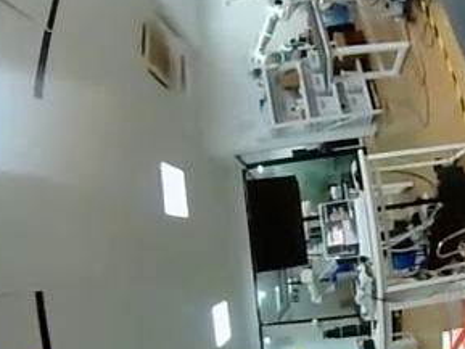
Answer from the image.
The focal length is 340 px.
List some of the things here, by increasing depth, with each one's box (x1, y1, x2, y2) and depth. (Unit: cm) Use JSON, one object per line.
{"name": "black monitor", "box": [246, 177, 309, 273], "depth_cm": 222.7}
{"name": "square ceiling light", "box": [161, 162, 188, 219], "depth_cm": 385.4}
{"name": "square ceiling light", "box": [211, 301, 232, 347], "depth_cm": 482.7}

